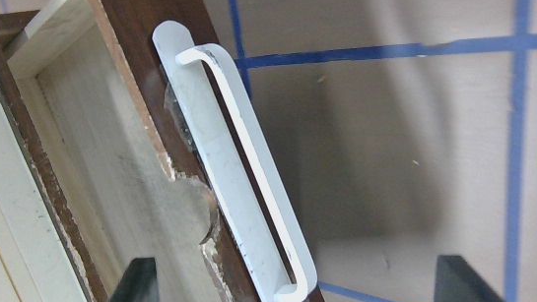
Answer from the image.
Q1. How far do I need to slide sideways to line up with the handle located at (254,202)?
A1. left: 1.8 cm

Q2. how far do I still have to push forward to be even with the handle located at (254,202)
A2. 10.9 cm

